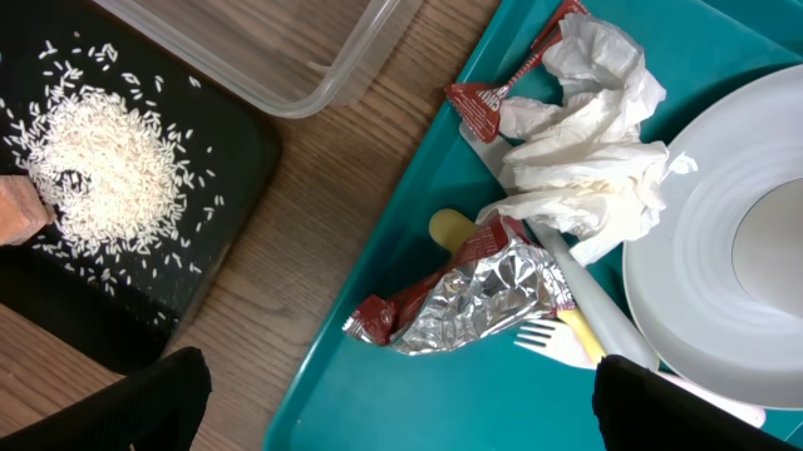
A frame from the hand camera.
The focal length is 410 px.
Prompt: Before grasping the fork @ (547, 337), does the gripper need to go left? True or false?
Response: False

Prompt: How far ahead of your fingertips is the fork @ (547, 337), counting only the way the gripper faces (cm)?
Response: 12.3

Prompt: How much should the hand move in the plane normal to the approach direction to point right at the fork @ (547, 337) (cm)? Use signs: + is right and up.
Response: [8.9, -9.8]

